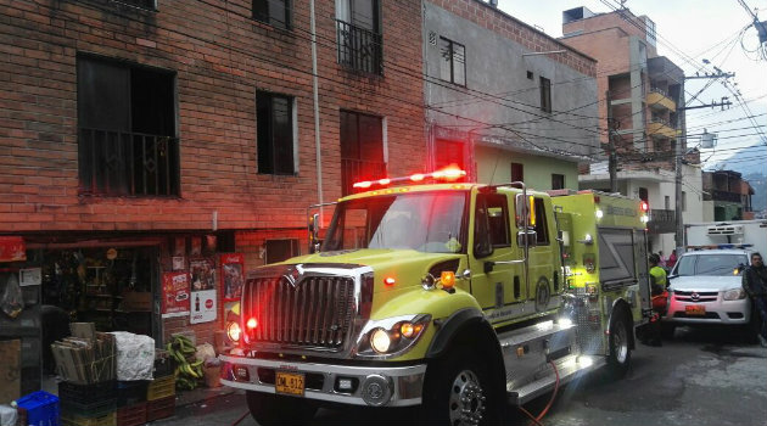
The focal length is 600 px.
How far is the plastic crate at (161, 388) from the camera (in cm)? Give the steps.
Endpoints: (147, 388), (175, 388)
Actual size ≈ 33.8 cm
Size in pixels = 175 − 147 = 28 px
Distance from the camera = focal length × actual size ÷ size in pixels = 600 × 33.8 ÷ 28 = 724.3 cm
